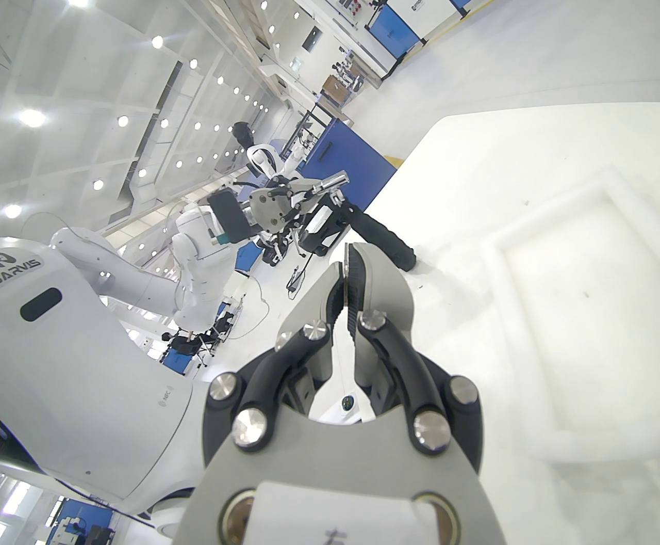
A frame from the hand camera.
Please compare pixel <360, 28> and pixel <441, 361> and say which is nearer to the camera.
a: pixel <441, 361>
b: pixel <360, 28>
a
From where the camera sits, does pixel <609, 235> lie nearer than pixel <434, 229>?
a: No
b: Yes
b
Checking: how far is pixel <135, 388> from my camera right now?
a: 83.8 cm
b: 125.9 cm
c: 55.7 cm
d: 37.1 cm
d
How far is pixel <317, 56> from me, looking through this camera?
a: 561.8 cm
b: 280.4 cm
a
How far off is pixel <539, 452> from whoever took this picture?
a: 21.6 cm
b: 33.5 cm
a
